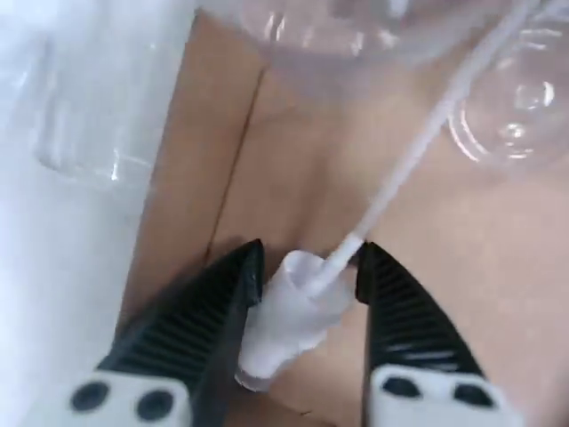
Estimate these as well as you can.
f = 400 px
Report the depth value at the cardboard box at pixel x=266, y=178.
0.134 m
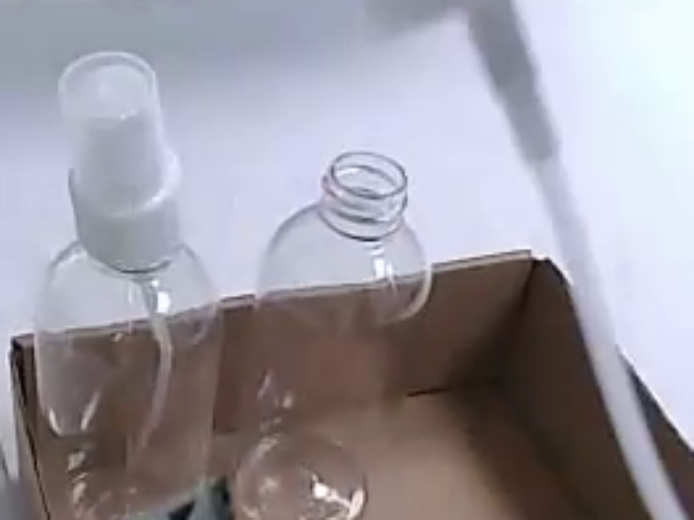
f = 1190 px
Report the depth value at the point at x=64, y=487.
0.286 m
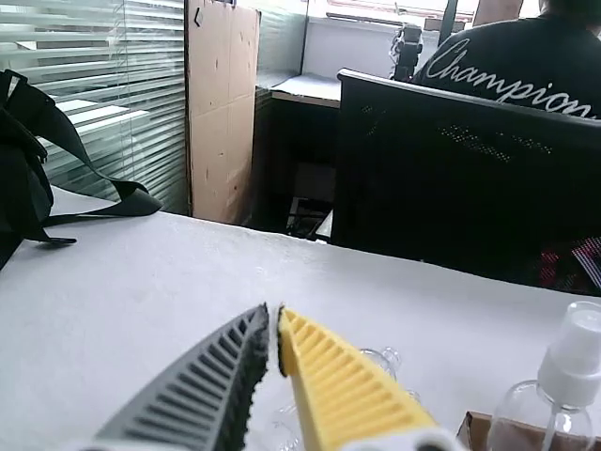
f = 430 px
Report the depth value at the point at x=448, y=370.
0.298 m
